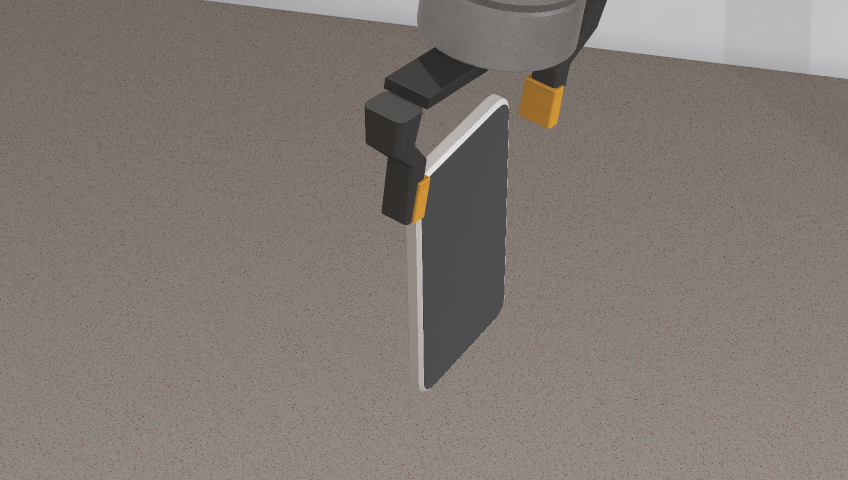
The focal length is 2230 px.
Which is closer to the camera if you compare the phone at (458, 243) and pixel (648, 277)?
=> The phone at (458, 243)
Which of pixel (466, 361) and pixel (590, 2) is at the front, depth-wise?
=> Pixel (590, 2)
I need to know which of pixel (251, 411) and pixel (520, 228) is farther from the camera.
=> Pixel (520, 228)
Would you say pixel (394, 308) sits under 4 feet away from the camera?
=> No
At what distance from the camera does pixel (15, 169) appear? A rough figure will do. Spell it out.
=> Eleven feet
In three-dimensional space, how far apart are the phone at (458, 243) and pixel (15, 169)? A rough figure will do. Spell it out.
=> Eight feet
